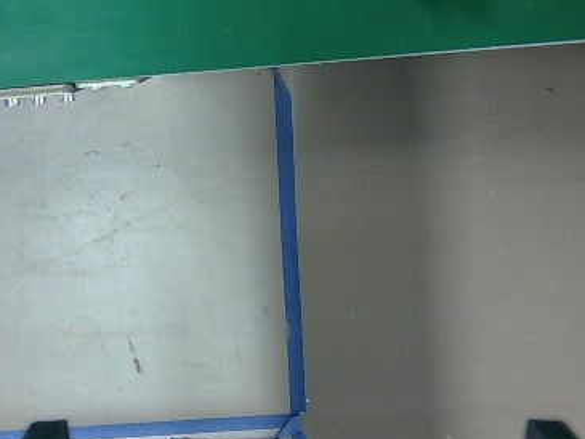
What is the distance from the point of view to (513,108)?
0.449 m

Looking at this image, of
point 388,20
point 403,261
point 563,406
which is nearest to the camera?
point 388,20

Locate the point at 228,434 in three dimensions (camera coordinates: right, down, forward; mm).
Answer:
(-42, 140, 493)

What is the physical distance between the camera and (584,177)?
464 millimetres

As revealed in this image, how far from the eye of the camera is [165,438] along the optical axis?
1.611ft

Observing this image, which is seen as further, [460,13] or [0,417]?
[0,417]

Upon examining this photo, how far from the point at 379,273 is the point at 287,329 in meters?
0.068

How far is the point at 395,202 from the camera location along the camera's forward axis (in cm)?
46.0

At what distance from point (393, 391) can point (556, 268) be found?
0.130m

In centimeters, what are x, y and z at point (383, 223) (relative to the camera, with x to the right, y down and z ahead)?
(5.6, 0.2, 46.3)

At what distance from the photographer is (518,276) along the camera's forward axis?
0.478m

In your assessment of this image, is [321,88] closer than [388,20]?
No

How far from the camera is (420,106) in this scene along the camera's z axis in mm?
446

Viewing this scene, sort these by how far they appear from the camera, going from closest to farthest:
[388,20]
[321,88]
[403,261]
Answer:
[388,20] < [321,88] < [403,261]

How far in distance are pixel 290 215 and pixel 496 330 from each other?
0.498 ft

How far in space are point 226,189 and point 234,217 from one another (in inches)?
0.70

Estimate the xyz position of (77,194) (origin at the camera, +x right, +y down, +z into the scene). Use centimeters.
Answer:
(-13.1, -1.5, 44.6)

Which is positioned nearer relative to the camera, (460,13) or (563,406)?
(460,13)

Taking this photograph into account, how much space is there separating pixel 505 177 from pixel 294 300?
0.495 feet

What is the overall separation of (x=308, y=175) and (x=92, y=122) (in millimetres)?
134

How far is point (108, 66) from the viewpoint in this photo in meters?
0.358

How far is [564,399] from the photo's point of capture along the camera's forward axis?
0.502 m

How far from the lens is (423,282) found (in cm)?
47.5
